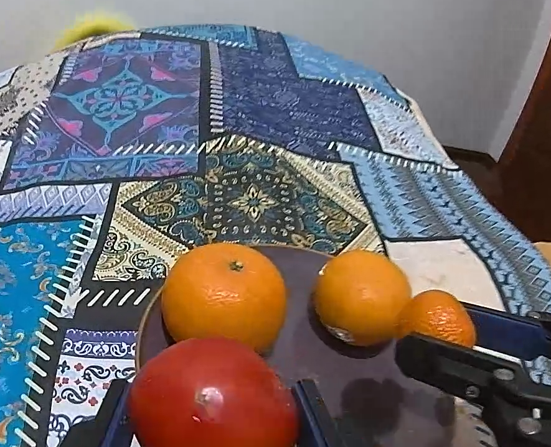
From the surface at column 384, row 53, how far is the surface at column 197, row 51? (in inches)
Between the surface at column 384, row 53 and the surface at column 197, row 51, the distance is 50.3 in.
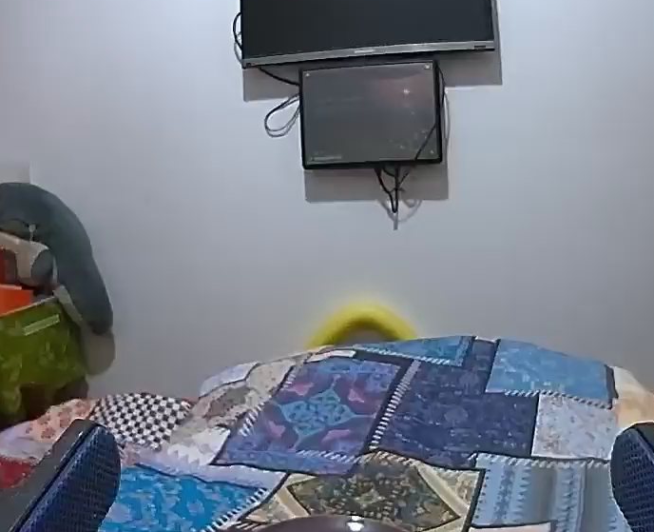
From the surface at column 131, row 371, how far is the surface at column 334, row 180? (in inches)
Between the surface at column 131, row 371 and the surface at column 334, row 180, the distance is 38.2 in.
